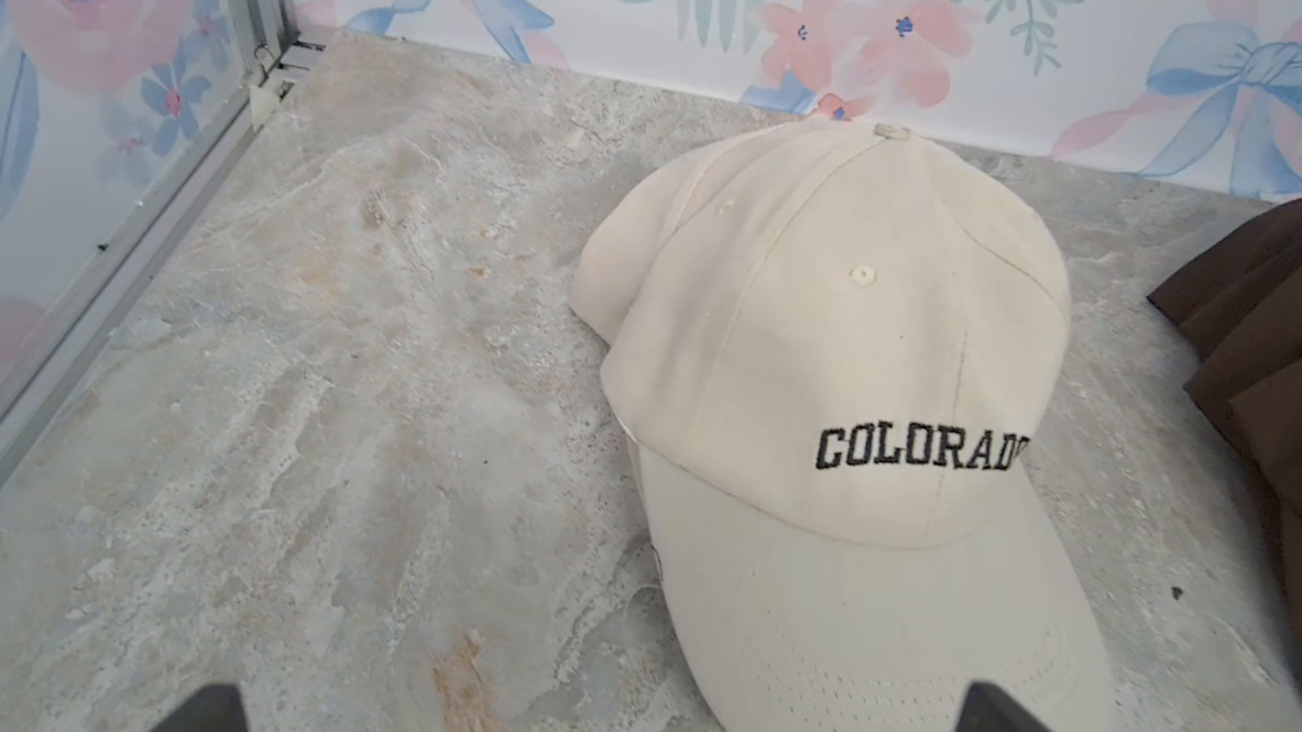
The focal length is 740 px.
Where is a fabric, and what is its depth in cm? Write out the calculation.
Pixel: (827, 292)
Endpoints: (651, 532), (1044, 409)
Size in pixels = √((1044 − 651)² + (532 − 409)²) = 412 px
Physical size ≈ 15.2 cm
Depth = focal length × physical size / size in pixels = 740 × 15.2 / 412 = 27.3 cm
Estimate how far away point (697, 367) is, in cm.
28.7
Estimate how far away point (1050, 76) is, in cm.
51.9
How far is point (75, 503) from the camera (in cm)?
29.3
